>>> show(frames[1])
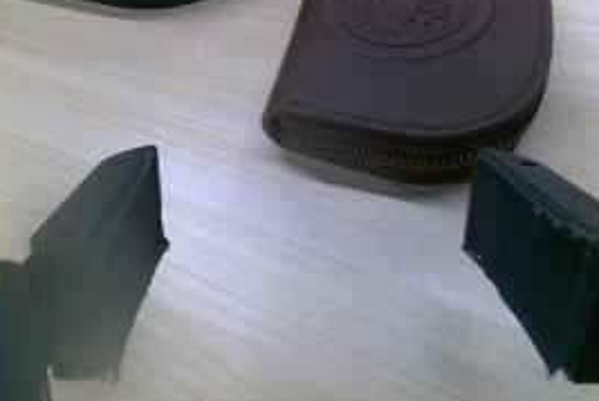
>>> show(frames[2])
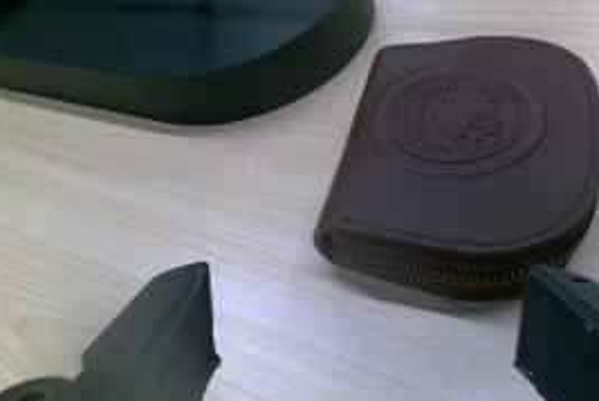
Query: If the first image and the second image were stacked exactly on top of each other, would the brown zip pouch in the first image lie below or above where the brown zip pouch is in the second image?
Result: above
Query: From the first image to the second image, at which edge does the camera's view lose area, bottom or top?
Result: bottom
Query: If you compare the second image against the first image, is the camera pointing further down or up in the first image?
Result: down
